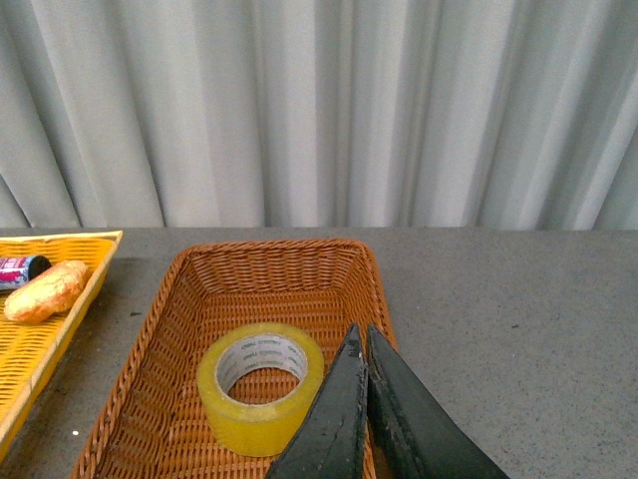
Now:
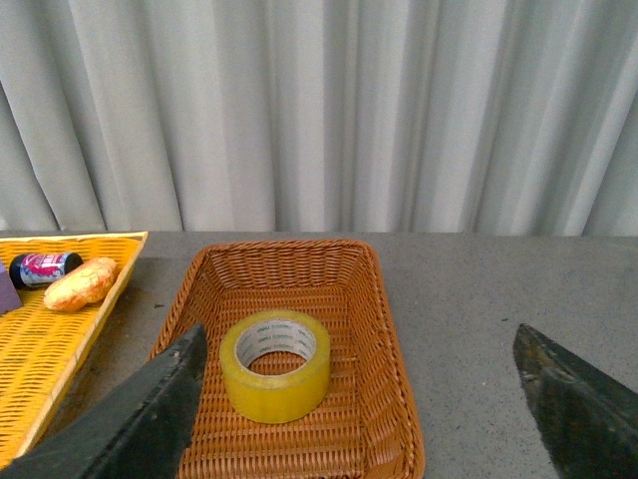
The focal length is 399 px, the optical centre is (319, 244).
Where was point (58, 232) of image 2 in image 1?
[27, 229]
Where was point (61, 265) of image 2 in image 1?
[24, 270]
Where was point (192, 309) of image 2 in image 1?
[170, 321]
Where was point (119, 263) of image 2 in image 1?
[90, 267]
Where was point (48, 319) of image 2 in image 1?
[10, 332]
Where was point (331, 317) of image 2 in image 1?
[325, 327]
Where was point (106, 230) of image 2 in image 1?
[80, 226]
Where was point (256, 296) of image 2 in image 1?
[243, 303]
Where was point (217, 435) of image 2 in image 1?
[196, 472]
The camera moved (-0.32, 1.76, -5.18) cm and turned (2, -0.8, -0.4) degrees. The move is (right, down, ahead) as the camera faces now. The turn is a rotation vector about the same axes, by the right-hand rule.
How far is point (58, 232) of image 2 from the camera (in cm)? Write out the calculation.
Same point in image 1: (27, 229)
Lens distortion: small
With the camera's turn undone = (27, 229) rotated by (-2, 0.8, 0.4) degrees = (36, 241)
Disparity in x = 36 - 58 = -22 px
Pixels from centre = 36 - 319 = -283 px
Depth = (focal length * move right - pixels from centre * move ahead) / disparity = (399 * (-0.32) - (-283) * (-5.18)) / (-22) = (-127.68 - 1465.94) / (-22) = -1593.62 / (-22) = 72.4 cm
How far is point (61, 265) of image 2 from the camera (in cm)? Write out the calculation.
Same point in image 1: (24, 270)
Lens distortion: small
With the camera's turn undone = (24, 270) rotated by (-2, 0.8, 0.4) degrees = (32, 282)
Disparity in x = 32 - 61 = -29 px
Pixels from centre = 32 - 319 = -287 px
Depth = (focal length * move right - pixels from centre * move ahead) / disparity = (399 * (-0.32) - (-287) * (-5.18)) / (-29) = (-127.68 - 1486.66) / (-29) = -1614.34 / (-29) = 55.7 cm
